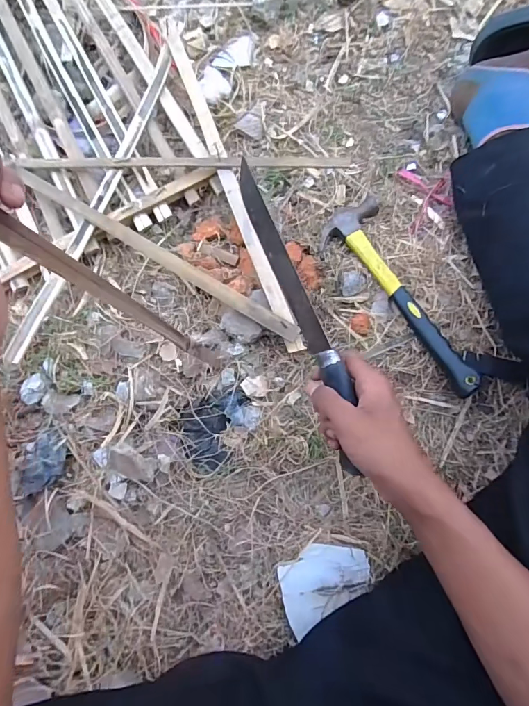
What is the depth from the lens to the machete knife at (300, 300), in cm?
36.7
